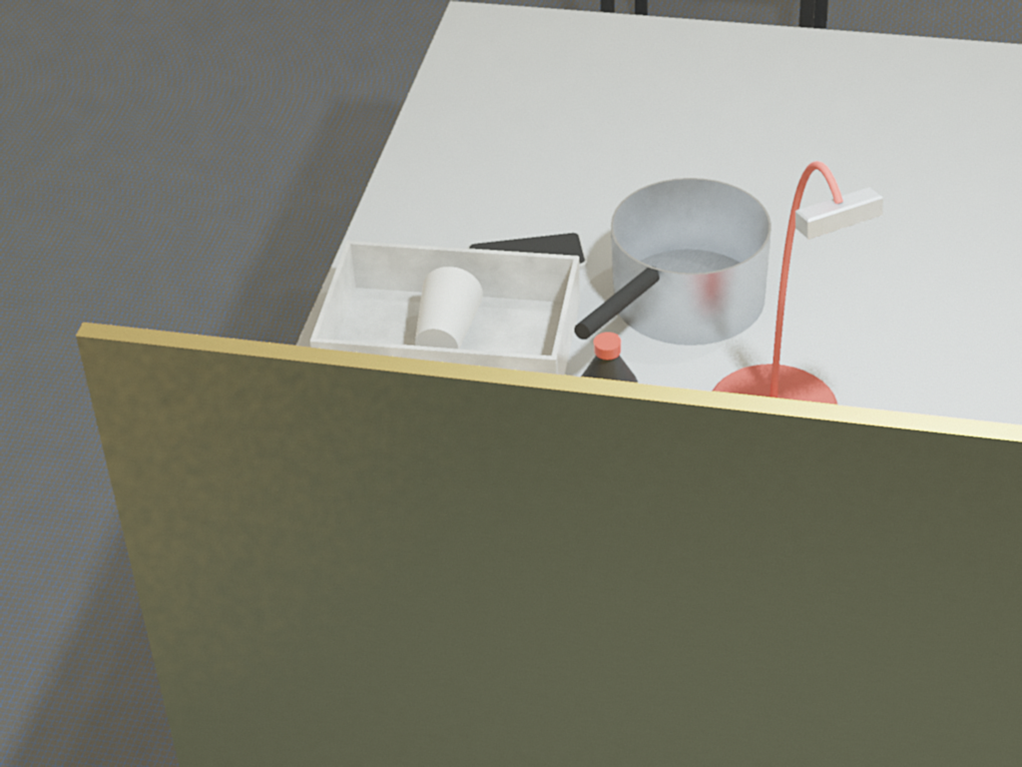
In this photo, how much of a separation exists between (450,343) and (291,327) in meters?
1.22

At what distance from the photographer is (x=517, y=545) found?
1.94m

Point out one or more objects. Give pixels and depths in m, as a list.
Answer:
- pot [687,243]: 2.644 m

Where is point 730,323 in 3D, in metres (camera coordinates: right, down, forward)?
(0.272, -0.075, 2.499)

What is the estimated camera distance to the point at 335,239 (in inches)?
150.58

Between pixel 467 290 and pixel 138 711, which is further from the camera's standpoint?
pixel 138 711

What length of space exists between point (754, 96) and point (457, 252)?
612mm

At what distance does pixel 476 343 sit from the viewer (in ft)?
8.29

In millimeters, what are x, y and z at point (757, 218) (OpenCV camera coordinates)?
(312, -209, 2551)

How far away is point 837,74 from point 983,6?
1.54 m

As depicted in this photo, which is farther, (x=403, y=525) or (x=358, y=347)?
(x=358, y=347)

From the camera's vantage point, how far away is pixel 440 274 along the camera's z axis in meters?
2.51

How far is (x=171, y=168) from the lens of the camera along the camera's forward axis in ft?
13.20

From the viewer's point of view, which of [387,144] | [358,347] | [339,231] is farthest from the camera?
[339,231]

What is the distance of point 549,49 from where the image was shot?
303.8 cm

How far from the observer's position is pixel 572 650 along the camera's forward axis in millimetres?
2029

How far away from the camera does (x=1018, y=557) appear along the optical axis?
5.952ft

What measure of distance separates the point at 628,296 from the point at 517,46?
30.81 inches
